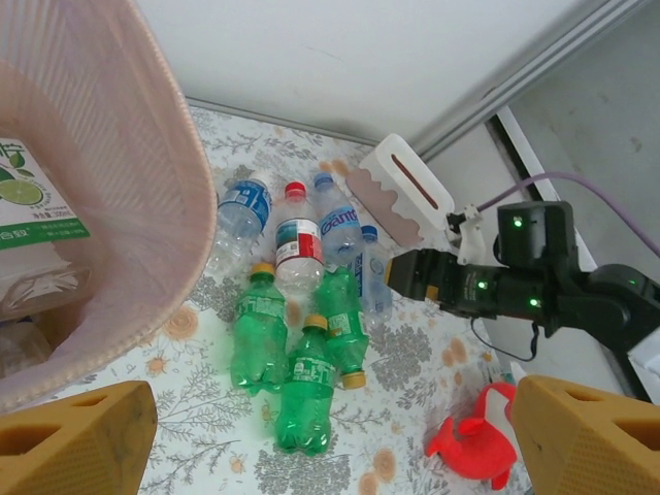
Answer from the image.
distance camera to the surface at (x=132, y=352): 16.0 inches.
straight-line distance the surface at (x=562, y=337) to the surface at (x=308, y=395): 24.8 inches.
additional distance the surface at (x=308, y=395) beyond the surface at (x=618, y=473): 15.3 inches.
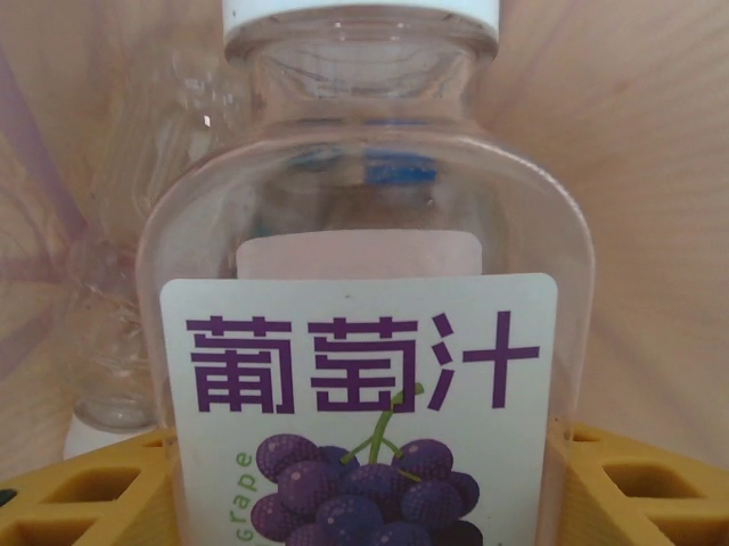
distance camera to the surface at (x=605, y=454): 2.8 inches.
straight-line distance the surface at (x=234, y=130) to the surface at (x=422, y=40): 4.5 inches.
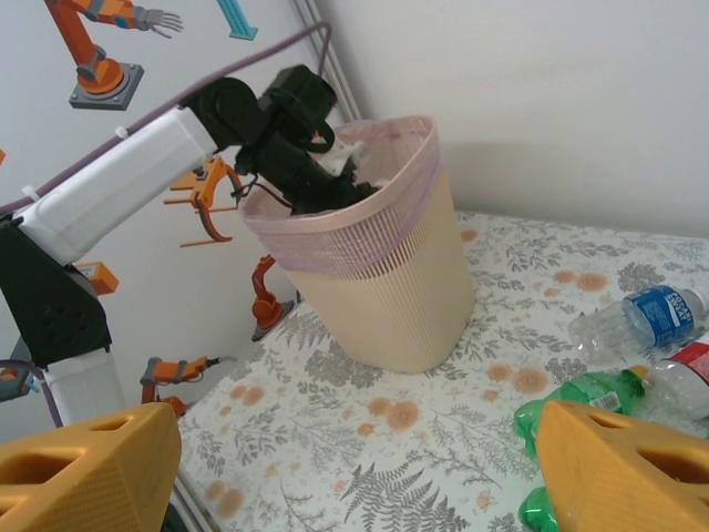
distance camera to the surface at (x=177, y=205): 30.9 inches.
straight-line distance the surface at (x=177, y=205) to the surface at (x=117, y=196): 15.6 inches.
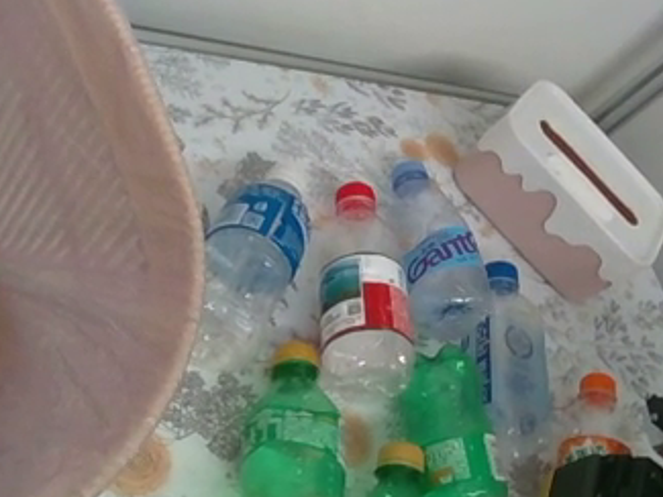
distance camera to the surface at (x=215, y=159): 24.1 inches.
straight-line distance the surface at (x=521, y=212) to the surface at (x=317, y=190): 7.8 inches.
